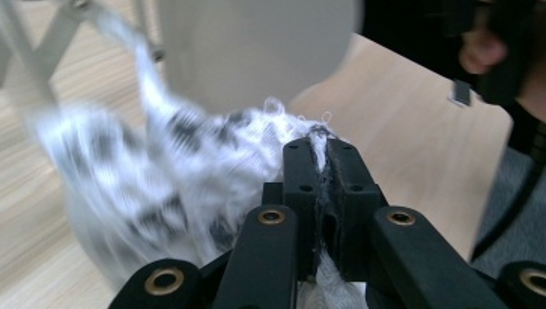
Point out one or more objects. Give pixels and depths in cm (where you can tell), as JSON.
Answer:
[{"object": "cloth", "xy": [143, 166], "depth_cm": 13.4}, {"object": "rack plate", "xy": [250, 38]}]

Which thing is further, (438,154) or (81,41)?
(81,41)

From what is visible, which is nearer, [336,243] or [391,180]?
[336,243]

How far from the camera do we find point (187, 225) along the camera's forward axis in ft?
0.385

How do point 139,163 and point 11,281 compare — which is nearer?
point 139,163

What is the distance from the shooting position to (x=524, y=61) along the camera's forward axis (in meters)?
0.182

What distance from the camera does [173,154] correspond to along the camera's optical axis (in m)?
0.128

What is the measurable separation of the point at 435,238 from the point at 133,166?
114 millimetres

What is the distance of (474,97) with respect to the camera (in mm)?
367

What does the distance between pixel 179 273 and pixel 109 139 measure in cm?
10.3

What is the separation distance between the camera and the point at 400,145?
297mm

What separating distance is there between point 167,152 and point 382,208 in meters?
0.088

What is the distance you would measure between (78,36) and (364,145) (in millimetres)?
309

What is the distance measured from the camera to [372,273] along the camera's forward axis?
75mm

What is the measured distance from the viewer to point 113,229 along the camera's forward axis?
11.7 centimetres

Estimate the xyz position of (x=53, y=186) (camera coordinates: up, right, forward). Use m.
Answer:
(-0.021, -0.149, 0.228)

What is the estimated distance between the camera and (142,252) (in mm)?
116

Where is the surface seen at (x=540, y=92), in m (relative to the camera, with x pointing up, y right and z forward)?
(0.037, 0.162, 0.187)
